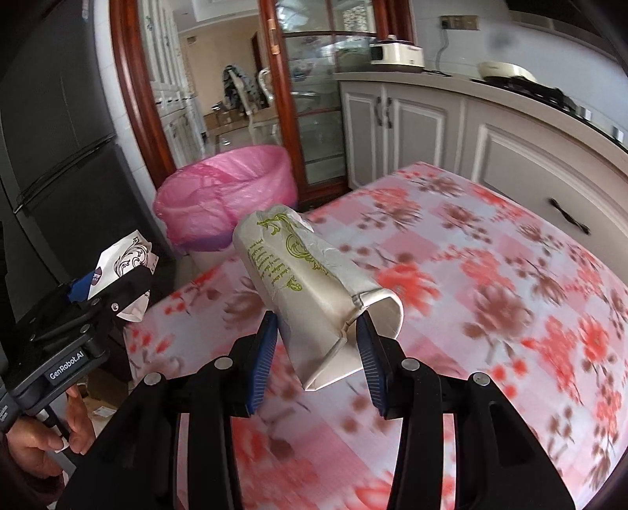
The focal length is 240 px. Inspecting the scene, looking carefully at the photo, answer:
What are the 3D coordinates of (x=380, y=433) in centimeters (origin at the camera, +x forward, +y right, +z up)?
(14.1, 4.8, -12.9)

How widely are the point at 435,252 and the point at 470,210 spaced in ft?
0.428

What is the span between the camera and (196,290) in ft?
0.901

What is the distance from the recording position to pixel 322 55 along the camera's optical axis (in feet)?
3.260

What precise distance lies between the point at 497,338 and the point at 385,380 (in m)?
0.184

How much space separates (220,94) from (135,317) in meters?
5.741

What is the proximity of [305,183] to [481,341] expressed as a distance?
140.6cm

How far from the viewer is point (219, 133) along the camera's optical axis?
392.3cm

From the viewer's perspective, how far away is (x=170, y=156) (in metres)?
1.055

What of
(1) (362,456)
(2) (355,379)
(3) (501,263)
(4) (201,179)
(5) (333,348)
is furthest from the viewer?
(4) (201,179)

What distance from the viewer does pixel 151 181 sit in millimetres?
972

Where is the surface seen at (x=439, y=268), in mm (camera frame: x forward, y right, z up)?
(247, 139, -10)

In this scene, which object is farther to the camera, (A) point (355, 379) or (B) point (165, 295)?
(B) point (165, 295)

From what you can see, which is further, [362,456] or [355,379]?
[355,379]

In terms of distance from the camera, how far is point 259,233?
12.6 cm

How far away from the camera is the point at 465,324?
0.631 feet

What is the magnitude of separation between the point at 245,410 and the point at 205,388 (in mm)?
14

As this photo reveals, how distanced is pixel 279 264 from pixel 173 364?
18.8 cm

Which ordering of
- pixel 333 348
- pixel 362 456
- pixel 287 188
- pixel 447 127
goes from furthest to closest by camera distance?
1. pixel 447 127
2. pixel 287 188
3. pixel 362 456
4. pixel 333 348

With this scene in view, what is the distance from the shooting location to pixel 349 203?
1.196 feet

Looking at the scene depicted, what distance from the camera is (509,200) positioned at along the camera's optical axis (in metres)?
0.331

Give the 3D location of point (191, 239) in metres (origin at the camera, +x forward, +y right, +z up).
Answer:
(0.312, -0.177, 0.028)

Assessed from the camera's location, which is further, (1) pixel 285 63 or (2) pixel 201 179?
(1) pixel 285 63
